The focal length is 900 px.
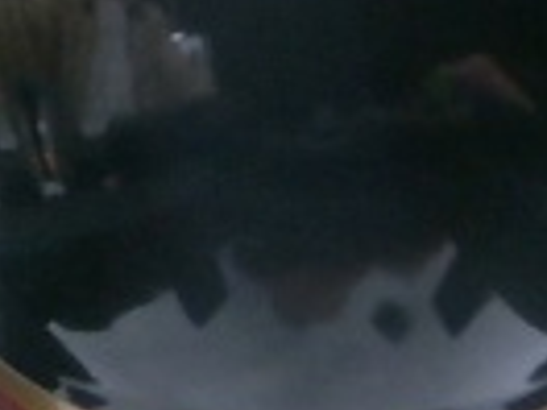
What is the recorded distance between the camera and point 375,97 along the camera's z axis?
4.7 centimetres

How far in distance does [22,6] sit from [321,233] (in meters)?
0.020

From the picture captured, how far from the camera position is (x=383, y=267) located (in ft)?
0.166

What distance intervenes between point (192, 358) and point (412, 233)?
0.015 meters

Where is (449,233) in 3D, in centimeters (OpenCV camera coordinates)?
(1.0, 0.2, 5.0)

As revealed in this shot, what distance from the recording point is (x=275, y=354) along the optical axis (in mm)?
53

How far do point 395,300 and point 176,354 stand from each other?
0.044 feet

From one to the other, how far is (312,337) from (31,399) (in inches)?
0.87

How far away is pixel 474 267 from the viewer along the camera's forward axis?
0.052 m

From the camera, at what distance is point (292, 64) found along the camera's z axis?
0.046 meters

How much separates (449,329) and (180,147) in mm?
20

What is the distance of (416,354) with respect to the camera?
2.15 inches

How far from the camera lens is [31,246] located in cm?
5.3

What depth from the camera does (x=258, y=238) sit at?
0.049 meters

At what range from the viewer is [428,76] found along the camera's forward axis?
47 mm

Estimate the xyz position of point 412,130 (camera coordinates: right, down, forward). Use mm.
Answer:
(7, -4, 47)

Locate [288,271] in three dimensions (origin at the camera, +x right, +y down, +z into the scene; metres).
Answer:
(0.001, 0.004, 0.050)
